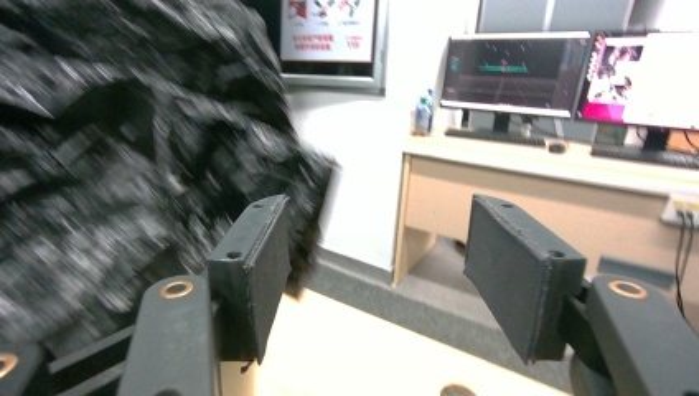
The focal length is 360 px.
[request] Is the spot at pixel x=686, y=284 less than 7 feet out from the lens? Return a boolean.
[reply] true
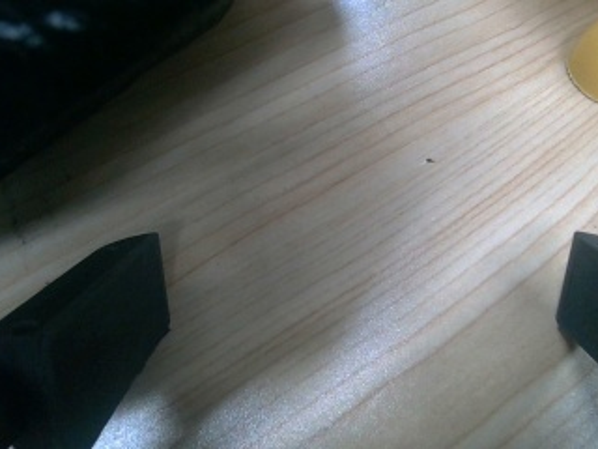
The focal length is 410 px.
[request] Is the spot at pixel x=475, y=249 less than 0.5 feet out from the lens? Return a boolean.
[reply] true
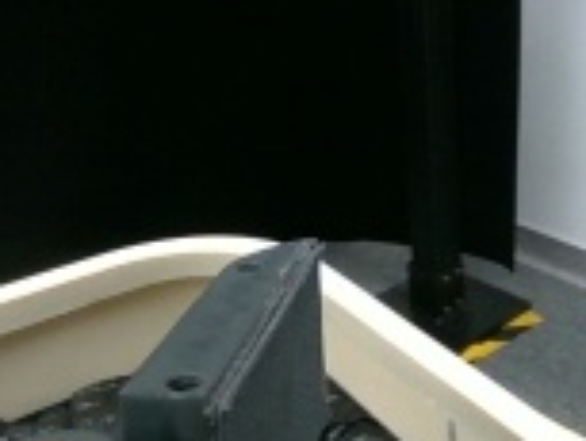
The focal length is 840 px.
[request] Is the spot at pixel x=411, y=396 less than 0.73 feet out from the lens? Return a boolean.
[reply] true
